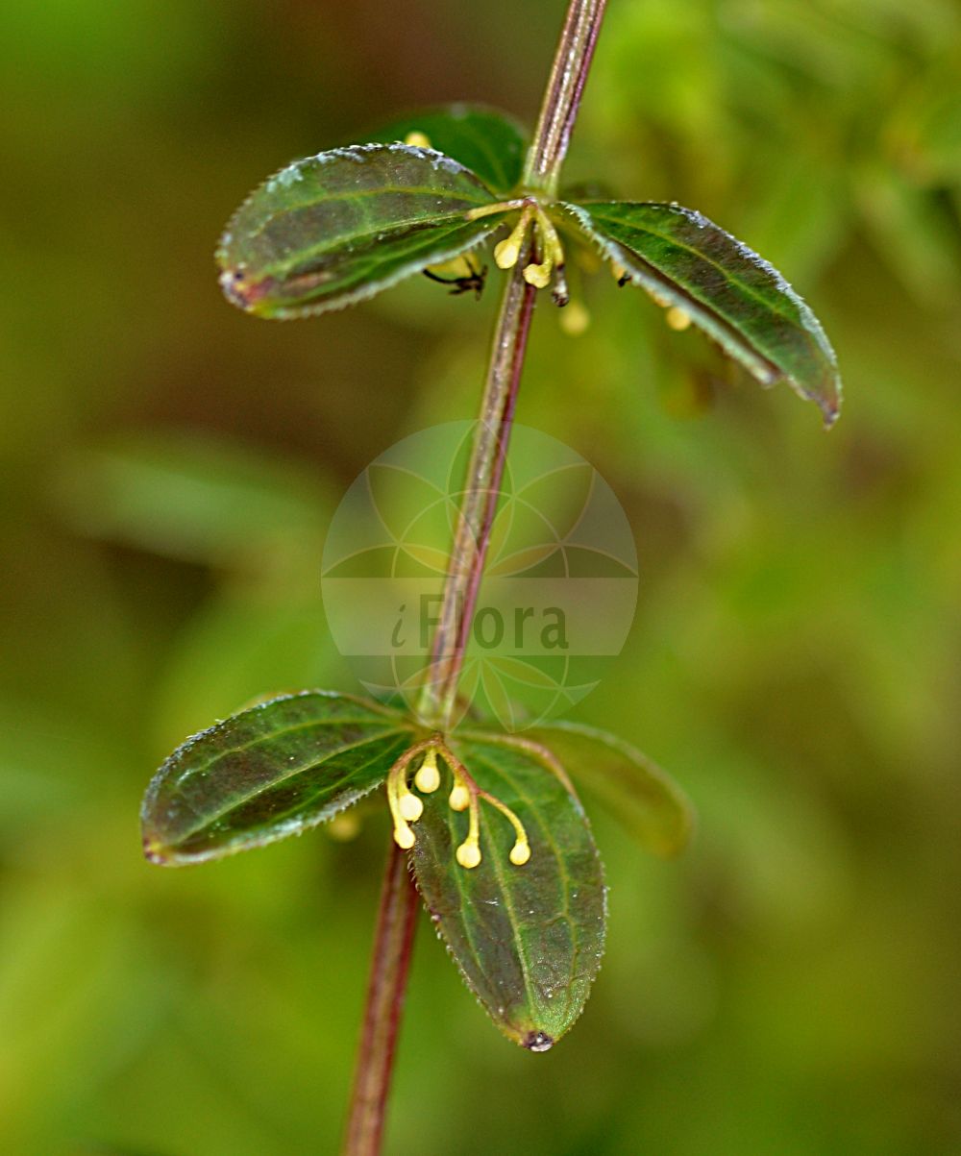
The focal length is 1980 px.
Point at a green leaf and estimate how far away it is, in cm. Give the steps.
Location: (516, 903)
Endpoints: (486, 736), (546, 1048)
Span in the image = sqrt((546 - 486)^2 + (1048 - 736)^2) = 318 px
Physical span ≈ 1.6 cm
Depth = focal length * physical span / span in the image = 1980 * 1.6 / 318 = 10.0 cm
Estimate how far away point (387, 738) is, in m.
0.104
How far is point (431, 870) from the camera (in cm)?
10.0
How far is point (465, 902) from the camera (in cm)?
9.9
